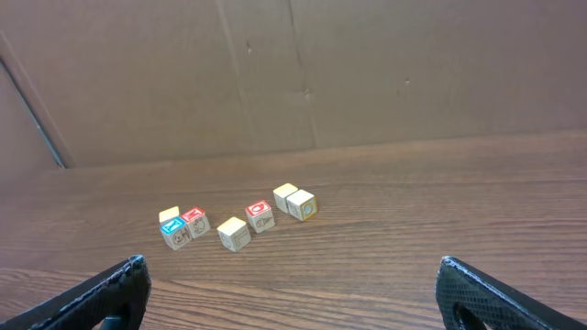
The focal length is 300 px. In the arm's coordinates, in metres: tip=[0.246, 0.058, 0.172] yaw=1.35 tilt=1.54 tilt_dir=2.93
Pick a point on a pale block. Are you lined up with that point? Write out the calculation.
Pale block: pixel (233, 230)
Spot straight below the gripper: below the picture
Error right in the picture ≈ -0.110 m
Error up in the picture ≈ 0.239 m
Picture right, in the arm's axes = (cos(yaw), sin(yaw)) = (cos(1.35), sin(1.35)) = (0.219, 0.976)
Picture up, in the arm's axes = (-sin(yaw), cos(yaw)) = (-0.976, 0.219)
Move = error right * picture right + error up * picture up = -0.110 * (0.219, 0.976) + 0.239 * (-0.976, 0.219) = (-0.257, -0.055) m
New position = tip + move = (0.246, 0.058) + (-0.257, -0.055) = (-0.011, 0.003) m
Distance to move = sqrt((-0.257)^2 + (-0.055)^2) = 0.263 m
Lined up (within 0.02 m)? 0.263 >= 0.02, so no
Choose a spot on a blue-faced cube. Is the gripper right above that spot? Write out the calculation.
Blue-faced cube: pixel (174, 228)
Spot straight below the gripper: below the picture
Error right in the picture ≈ -0.201 m
Error up in the picture ≈ 0.263 m
Picture right, in the arm's axes = (cos(yaw), sin(yaw)) = (cos(1.35), sin(1.35)) = (0.219, 0.976)
Picture up, in the arm's axes = (-sin(yaw), cos(yaw)) = (-0.976, 0.219)
Move = error right * picture right + error up * picture up = -0.201 * (0.219, 0.976) + 0.263 * (-0.976, 0.219) = (-0.301, -0.139) m
New position = tip + move = (0.246, 0.058) + (-0.301, -0.139) = (-0.055, -0.081) m
Distance to move = sqrt((-0.301)^2 + (-0.139)^2) = 0.332 m
Lined up (within 0.02 m)? 0.332 >= 0.02, so no
